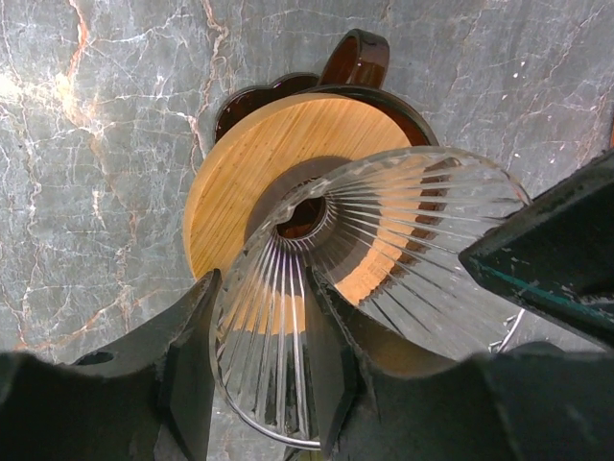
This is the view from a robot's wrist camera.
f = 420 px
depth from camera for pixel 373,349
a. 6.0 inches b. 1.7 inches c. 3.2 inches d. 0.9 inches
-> c
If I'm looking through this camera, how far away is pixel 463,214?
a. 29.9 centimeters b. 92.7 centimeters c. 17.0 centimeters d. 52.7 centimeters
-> c
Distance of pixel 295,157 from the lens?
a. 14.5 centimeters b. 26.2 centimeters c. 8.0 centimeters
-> a
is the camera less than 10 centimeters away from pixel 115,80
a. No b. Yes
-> a
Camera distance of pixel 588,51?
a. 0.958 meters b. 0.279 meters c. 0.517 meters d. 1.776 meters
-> b
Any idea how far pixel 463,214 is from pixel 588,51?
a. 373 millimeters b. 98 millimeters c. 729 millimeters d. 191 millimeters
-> d
